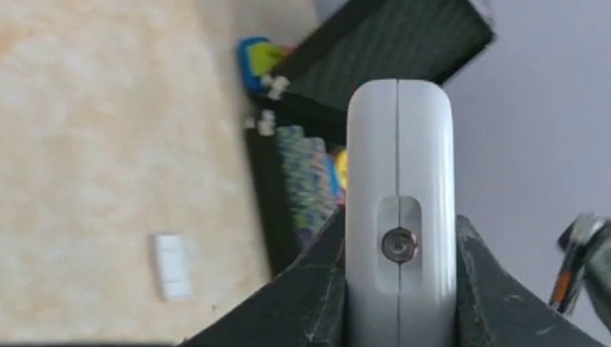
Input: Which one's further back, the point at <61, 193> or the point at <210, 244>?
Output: the point at <210, 244>
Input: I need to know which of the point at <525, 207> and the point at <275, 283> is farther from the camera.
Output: the point at <525, 207>
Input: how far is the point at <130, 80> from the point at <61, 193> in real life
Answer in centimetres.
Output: about 12.4 cm
